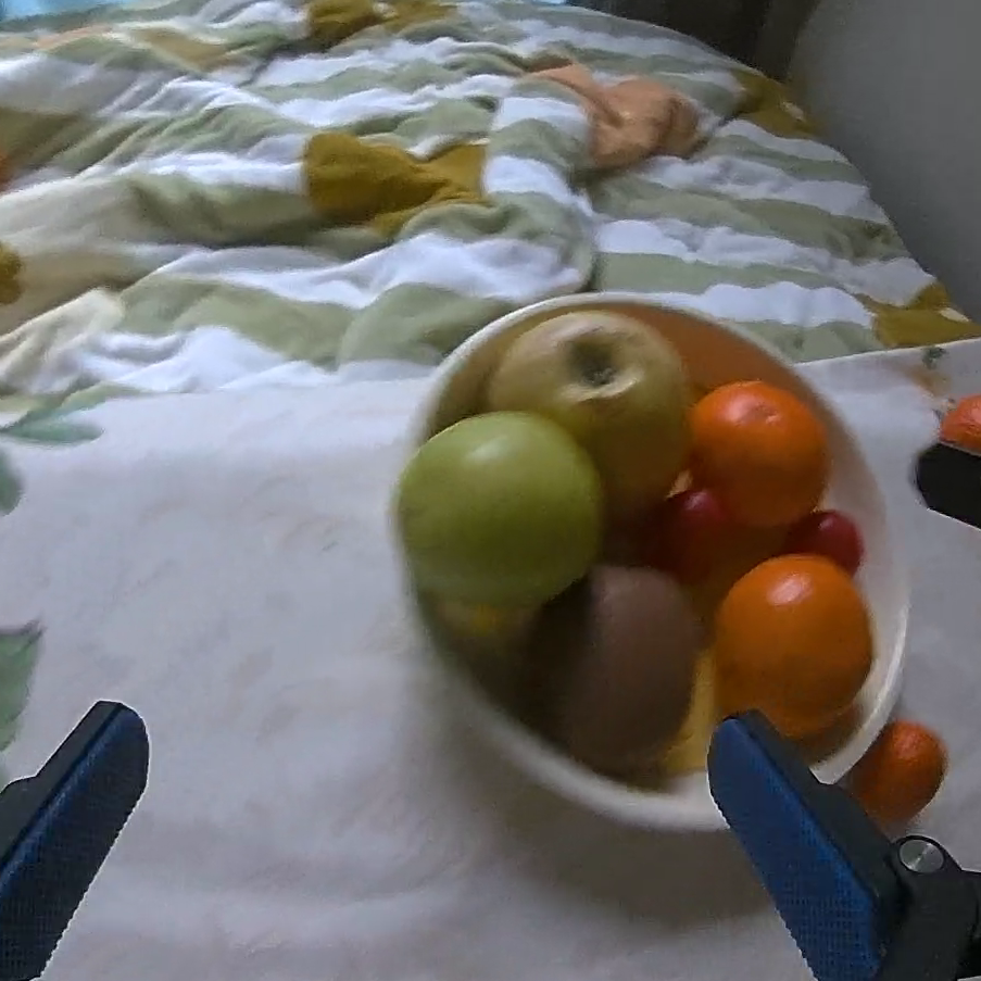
A curtain is raised over the photo from its bottom edge. Which of the yellow apple located at (592, 391) or the small orange located at (896, 768) gets covered first?
1: the yellow apple
2: the small orange
2
To get the cloth located at (218, 615) out of the picture by the shortest sideways route, do I slide it left or right?
1: right
2: left
2
If this photo were flipped top-to-bottom, which side of the green apple located at (499, 506) would the small orange located at (896, 768) be on: left or right?
1: left
2: right
2
Seen from the camera, does reaching the small orange located at (896, 768) from its right put the hand between the kiwi and the small orange located at (896, 768)?
1: yes
2: no
2
